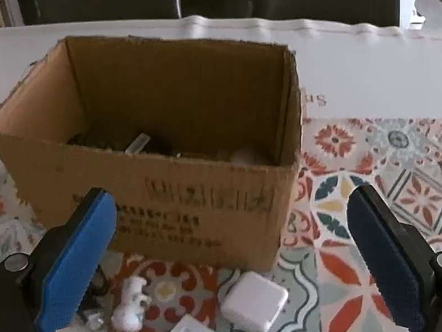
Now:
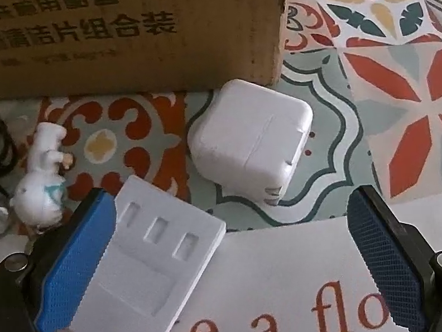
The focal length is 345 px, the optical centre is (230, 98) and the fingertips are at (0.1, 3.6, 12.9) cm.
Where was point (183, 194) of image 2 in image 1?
[212, 325]
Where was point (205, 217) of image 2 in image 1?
out of view
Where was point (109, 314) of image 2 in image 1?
out of view
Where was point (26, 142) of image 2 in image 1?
[114, 278]
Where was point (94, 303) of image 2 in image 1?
out of view
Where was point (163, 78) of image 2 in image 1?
[207, 260]
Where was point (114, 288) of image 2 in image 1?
out of view
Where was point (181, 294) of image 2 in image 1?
out of view
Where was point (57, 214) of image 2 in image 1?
[140, 327]
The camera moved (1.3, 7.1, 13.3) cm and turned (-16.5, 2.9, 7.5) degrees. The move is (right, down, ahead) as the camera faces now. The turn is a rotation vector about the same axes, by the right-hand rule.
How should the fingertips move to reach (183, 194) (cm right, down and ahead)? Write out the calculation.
In image 1: (212, 325)
Lens distortion: too large to triangulate
Depth by eye: about 15.5 cm
Right of the camera: about -2.1 cm
Down from the camera: about 4.5 cm
From the fingertips = (right, down, depth) - fingertips = (-2.1, 4.5, 15.5) - (0.1, 3.6, 12.9) = (-2.2, 0.9, 2.6) cm
Would closing now pinch that exact spot? no
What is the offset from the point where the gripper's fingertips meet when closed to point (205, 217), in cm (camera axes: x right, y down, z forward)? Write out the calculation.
In image 1: out of view, so can't triangulate
Depth by eye: about 13.2 cm
Right of the camera: about -1.0 cm
Down from the camera: about 4.8 cm
From the fingertips = (right, down, depth) - fingertips = (-1.0, 4.8, 13.2) - (0.1, 3.6, 12.9) = (-1.1, 1.2, 0.3) cm
Would closing now pinch that exact spot? maybe
